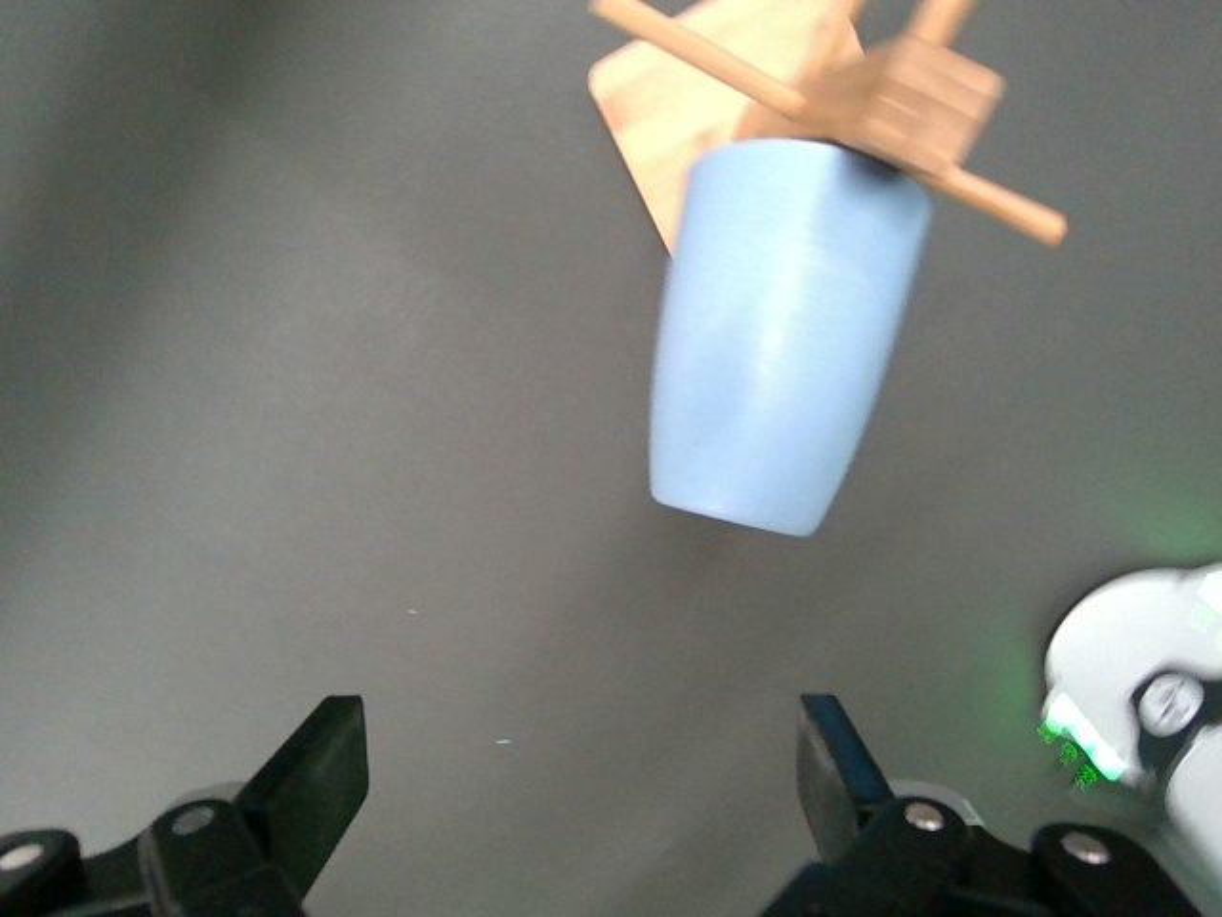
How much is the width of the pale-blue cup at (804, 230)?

approx. 7.2 cm

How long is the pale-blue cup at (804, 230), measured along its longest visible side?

approx. 11.0 cm

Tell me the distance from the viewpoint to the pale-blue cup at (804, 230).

approx. 20.7 cm

